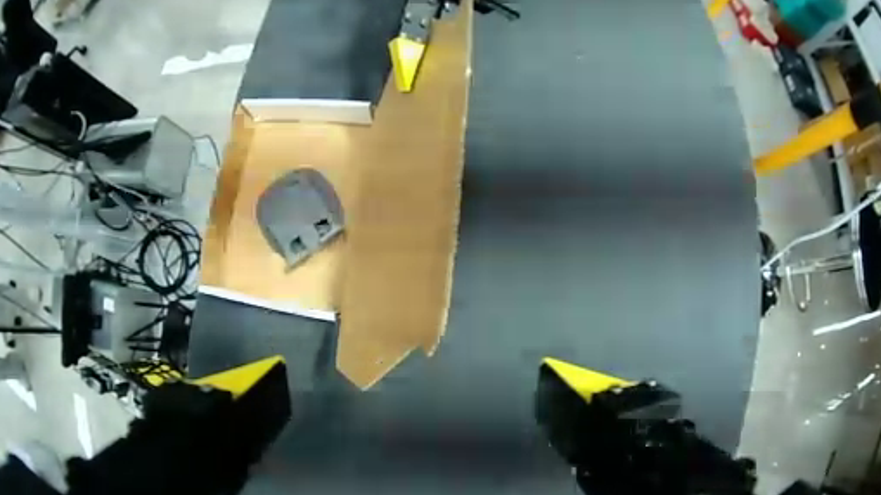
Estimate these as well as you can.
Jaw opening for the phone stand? 84 millimetres
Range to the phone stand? 333 millimetres
